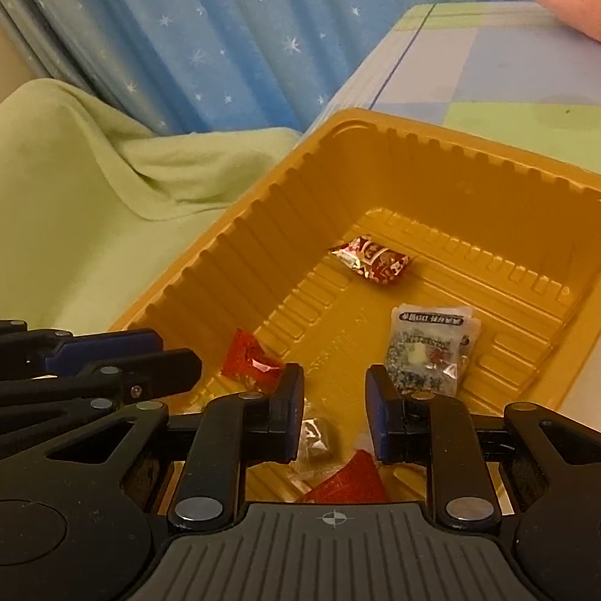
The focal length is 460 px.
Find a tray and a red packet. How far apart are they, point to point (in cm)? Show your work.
Tray: pixel (525, 237), depth ≈ 24.7 cm
Red packet: pixel (247, 362), depth ≈ 26.1 cm
Gap in the image plane ≈ 17.5 cm
Depth gap = 26.1 − 24.7 = 1.4 cm
Straight-line distance = √(gap in the image plane² + depth gap²) = √(17.5² + 1.4²) = 17.6 cm
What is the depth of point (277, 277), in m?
0.299
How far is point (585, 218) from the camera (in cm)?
21.1
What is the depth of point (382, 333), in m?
0.266
